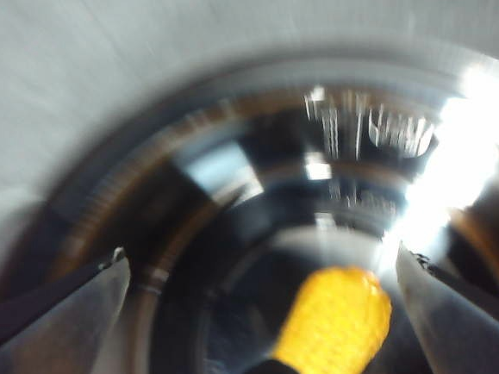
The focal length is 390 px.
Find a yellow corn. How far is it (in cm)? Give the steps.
Position in the image: (337, 328)
Edges: (290, 310), (378, 351)
Apparent size = sqrt((378 - 290)^2 + (351 - 310)^2) = 97 px
Physical size ≈ 4.0 cm
Distance from the camera = focal length * physical size / apparent size = 390 * 4.0 / 97 = 16.1 cm
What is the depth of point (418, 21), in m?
0.335
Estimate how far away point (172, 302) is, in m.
0.219
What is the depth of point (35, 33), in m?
0.423
